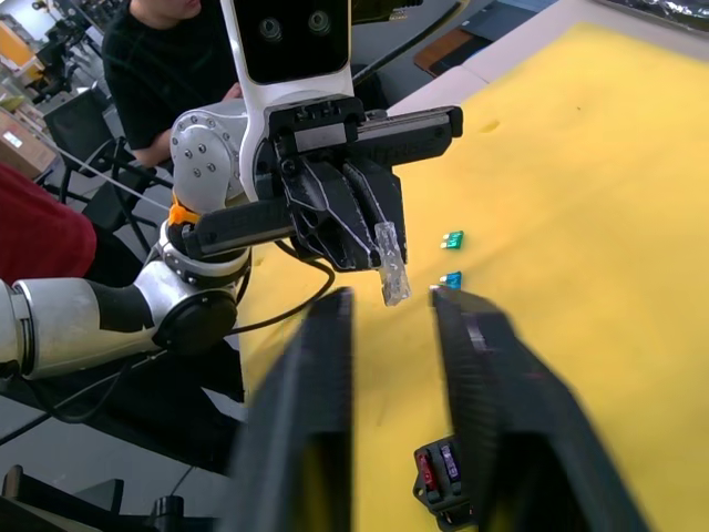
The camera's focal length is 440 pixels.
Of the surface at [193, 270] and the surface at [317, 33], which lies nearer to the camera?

The surface at [317, 33].

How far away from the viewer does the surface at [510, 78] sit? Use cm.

51.8 centimetres.

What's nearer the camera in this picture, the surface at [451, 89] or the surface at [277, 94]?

The surface at [277, 94].

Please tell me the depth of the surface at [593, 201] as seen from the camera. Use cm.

35.1 centimetres.

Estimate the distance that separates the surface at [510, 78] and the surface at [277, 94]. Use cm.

43.6 centimetres.

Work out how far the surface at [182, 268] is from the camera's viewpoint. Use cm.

32.0 centimetres.

